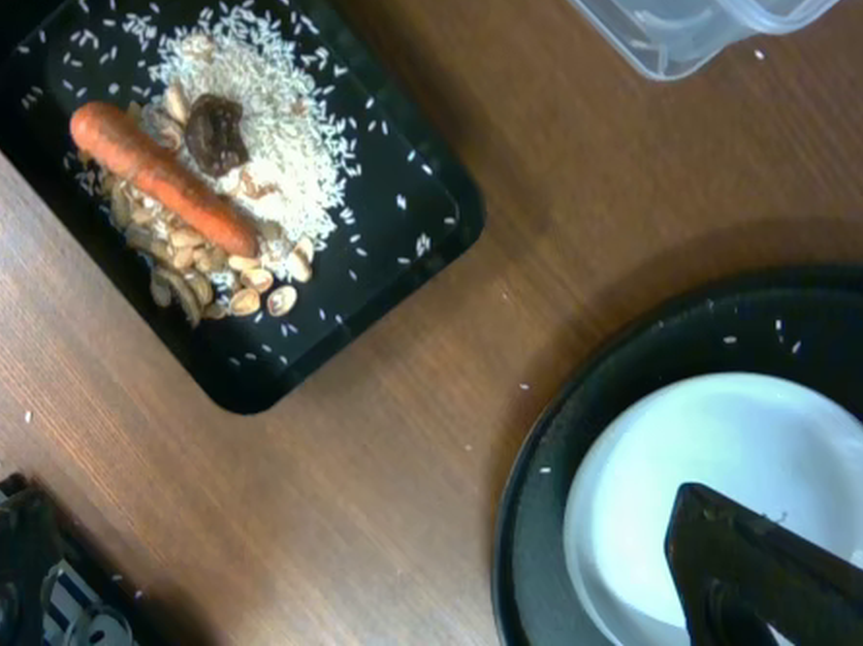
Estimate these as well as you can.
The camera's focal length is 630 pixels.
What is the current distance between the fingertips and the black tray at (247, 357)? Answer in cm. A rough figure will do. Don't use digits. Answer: Thirty centimetres
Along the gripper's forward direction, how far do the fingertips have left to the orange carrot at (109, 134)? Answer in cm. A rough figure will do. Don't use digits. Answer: Twenty-seven centimetres
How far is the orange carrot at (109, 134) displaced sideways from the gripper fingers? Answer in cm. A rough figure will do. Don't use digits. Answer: Fourteen centimetres left
